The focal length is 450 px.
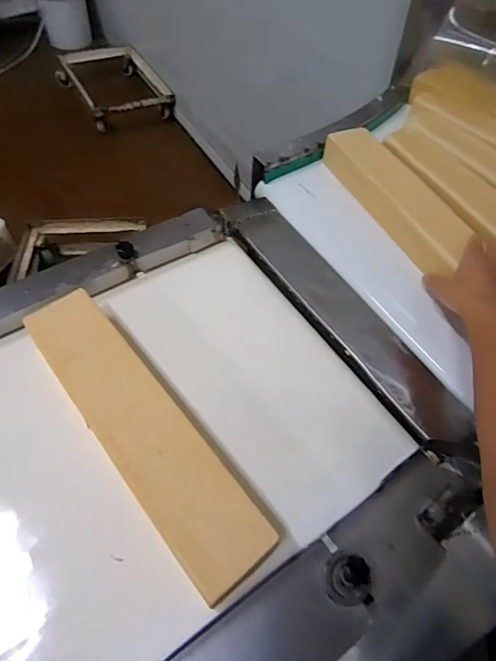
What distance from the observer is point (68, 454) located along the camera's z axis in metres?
0.659

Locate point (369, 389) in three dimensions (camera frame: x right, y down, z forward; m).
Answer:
(0.149, 0.071, 0.545)

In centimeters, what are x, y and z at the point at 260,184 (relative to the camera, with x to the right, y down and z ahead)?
(2.2, -24.9, 75.7)

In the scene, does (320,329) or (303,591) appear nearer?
(303,591)

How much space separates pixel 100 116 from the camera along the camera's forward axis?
2.268 m

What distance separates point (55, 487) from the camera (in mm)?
659

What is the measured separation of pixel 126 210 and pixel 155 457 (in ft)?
6.476

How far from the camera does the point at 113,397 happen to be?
1.548 feet

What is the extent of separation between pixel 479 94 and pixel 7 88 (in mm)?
2422

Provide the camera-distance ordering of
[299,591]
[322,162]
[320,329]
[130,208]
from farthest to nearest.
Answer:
[130,208] > [322,162] > [320,329] > [299,591]

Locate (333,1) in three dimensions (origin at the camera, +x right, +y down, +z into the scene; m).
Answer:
(0.401, -1.547, 2.016)

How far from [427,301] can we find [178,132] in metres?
2.145

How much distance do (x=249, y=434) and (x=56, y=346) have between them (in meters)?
0.231

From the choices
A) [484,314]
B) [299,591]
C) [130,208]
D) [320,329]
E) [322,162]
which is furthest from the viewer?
[130,208]

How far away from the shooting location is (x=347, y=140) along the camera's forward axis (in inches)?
28.85

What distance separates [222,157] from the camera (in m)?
2.289

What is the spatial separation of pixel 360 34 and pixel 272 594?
217.3cm

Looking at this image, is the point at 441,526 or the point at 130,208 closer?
the point at 441,526

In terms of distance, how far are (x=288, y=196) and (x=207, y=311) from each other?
0.248 metres

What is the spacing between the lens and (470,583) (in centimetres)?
42.2

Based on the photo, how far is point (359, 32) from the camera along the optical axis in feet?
6.238

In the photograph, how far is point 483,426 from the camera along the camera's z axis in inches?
15.26

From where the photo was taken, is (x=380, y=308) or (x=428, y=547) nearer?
(x=428, y=547)
